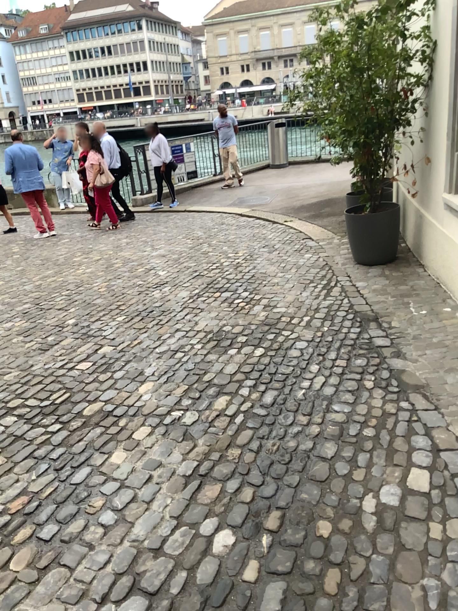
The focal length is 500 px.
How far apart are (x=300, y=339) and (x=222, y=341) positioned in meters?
0.57

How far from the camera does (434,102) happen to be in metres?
4.14

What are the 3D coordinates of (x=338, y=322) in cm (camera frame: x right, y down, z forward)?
(84, 18, 383)

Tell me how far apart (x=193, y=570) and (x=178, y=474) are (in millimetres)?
533

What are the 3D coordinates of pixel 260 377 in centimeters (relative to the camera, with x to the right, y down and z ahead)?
(20, 49, 314)

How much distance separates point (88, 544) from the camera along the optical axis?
1976 millimetres

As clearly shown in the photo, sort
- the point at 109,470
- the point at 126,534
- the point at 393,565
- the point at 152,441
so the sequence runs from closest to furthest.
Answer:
the point at 393,565
the point at 126,534
the point at 109,470
the point at 152,441

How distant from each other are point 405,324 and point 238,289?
5.33ft

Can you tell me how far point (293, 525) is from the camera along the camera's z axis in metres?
1.98

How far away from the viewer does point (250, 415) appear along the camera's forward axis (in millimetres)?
2752

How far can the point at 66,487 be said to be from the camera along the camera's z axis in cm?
231

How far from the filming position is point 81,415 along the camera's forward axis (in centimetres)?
288

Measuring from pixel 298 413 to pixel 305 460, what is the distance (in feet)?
1.35

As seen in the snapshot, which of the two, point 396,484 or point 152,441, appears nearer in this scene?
point 396,484

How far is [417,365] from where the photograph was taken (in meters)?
3.09

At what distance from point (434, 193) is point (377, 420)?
8.21 ft

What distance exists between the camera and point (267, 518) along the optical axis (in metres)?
2.03

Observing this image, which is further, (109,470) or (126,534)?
(109,470)

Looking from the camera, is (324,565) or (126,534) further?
(126,534)

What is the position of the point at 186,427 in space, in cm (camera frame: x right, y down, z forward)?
(-22, 68, 269)

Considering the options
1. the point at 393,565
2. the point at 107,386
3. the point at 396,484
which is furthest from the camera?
the point at 107,386

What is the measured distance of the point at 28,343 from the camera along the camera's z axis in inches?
156

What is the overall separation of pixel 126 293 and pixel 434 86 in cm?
326
